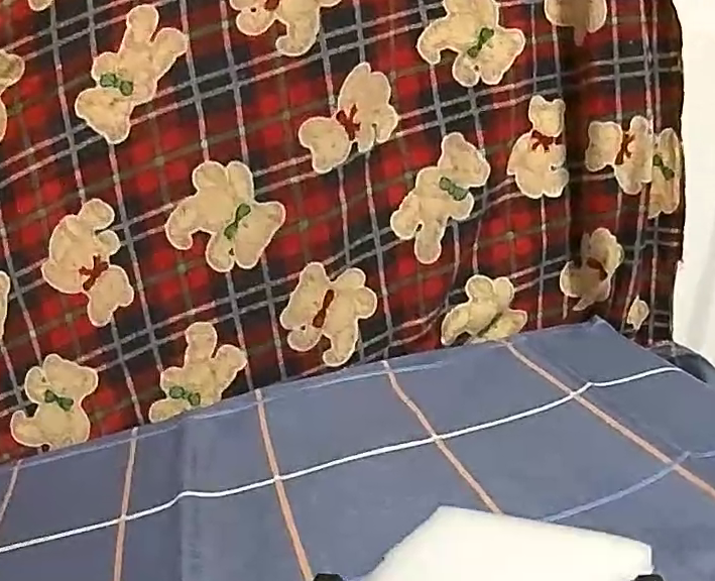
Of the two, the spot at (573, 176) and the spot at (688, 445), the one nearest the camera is the spot at (688, 445).
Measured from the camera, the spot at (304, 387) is 16.2 inches away.
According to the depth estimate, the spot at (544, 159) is 17.3 inches from the camera.
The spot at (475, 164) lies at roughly 16.7 inches from the camera.
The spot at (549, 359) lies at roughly 16.0 inches from the camera.
